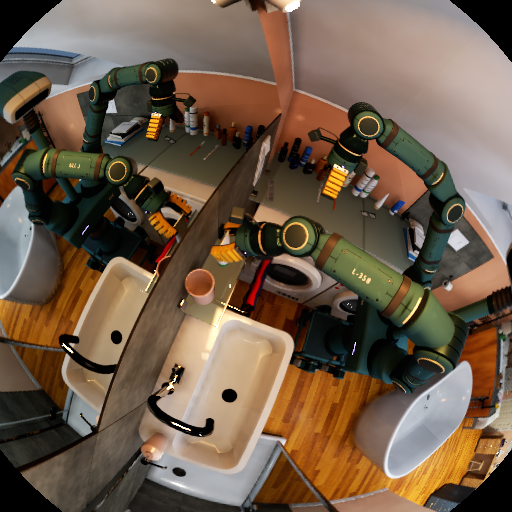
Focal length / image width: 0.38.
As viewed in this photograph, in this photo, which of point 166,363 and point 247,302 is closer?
point 166,363

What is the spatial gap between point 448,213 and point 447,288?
6.160 feet

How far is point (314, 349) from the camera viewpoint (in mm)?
997

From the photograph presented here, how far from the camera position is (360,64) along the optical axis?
31.7 cm

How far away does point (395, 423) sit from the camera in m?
0.723

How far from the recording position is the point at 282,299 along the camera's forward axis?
162.0 centimetres

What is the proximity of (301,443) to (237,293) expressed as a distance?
4.871ft

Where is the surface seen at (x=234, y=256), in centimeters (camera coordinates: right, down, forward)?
(-4.5, 0.1, 40.0)

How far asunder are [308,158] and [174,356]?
1.195 m

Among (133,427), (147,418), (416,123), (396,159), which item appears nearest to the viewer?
(133,427)

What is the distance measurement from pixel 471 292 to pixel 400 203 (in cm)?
191.6

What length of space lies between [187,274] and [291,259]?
0.649 metres

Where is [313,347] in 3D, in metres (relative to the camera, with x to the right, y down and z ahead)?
(0.333, 0.530, 1.001)

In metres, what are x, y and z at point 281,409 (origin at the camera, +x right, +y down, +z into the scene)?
(0.204, 1.229, 1.198)

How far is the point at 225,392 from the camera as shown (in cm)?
59.3

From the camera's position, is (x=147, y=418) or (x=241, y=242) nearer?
(x=241, y=242)

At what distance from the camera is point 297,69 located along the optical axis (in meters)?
0.519

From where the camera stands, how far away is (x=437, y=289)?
61.29 inches

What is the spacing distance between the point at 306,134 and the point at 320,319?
3.654 feet

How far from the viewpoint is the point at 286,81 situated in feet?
1.772

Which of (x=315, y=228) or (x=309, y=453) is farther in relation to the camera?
(x=309, y=453)

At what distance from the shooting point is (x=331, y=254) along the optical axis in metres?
0.283

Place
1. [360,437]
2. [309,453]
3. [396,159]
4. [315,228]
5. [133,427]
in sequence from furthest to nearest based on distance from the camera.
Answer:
1. [309,453]
2. [360,437]
3. [396,159]
4. [133,427]
5. [315,228]
